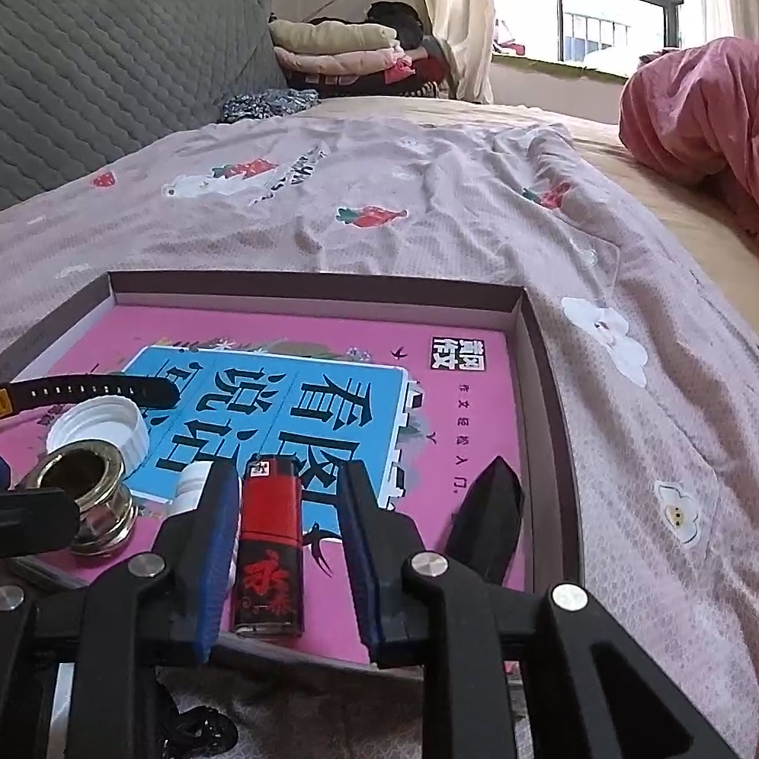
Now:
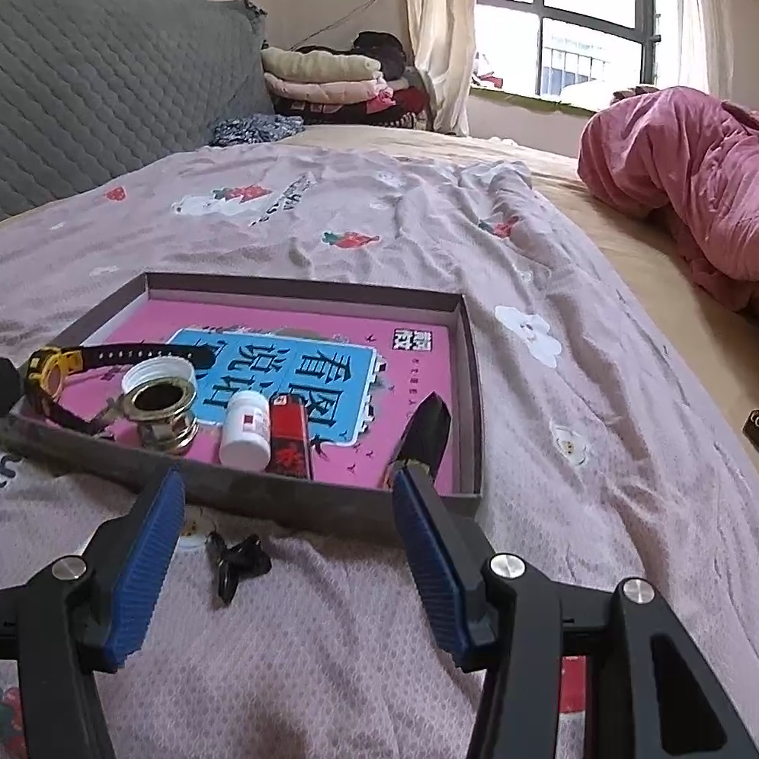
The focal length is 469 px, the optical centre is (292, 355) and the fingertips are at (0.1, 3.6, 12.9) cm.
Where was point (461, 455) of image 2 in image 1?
[537, 555]
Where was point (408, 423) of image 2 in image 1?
[458, 511]
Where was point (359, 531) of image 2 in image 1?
[372, 693]
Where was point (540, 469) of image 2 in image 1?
[645, 560]
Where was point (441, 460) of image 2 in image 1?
[508, 571]
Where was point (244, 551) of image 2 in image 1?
[193, 726]
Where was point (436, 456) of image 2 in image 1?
[499, 565]
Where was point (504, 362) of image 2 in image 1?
[585, 383]
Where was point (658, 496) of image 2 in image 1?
out of view
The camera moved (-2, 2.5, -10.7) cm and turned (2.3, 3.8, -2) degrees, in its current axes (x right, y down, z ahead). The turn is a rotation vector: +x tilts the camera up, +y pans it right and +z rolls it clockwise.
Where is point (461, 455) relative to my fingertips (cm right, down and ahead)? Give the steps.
Same point in image 1: (537, 555)
Lens distortion: too large to triangulate
Estimated depth ~ 24.8 cm
Right of the camera ~ 9.6 cm
Down from the camera ~ 5.7 cm
Offset = (right, down, depth) - fingertips = (9.6, 5.7, 24.8) - (0.1, 3.6, 12.9) = (9.5, 2.1, 11.9) cm
Between the fingers? no
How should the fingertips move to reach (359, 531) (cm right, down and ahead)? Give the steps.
Same point in image 1: (372, 693)
Lens distortion: too large to triangulate
Estimated depth ~ 21.9 cm
Right of the camera ~ 3.3 cm
Down from the camera ~ 8.7 cm
Offset = (right, down, depth) - fingertips = (3.3, 8.7, 21.9) - (0.1, 3.6, 12.9) = (3.2, 5.1, 9.0) cm
Between the fingers? no
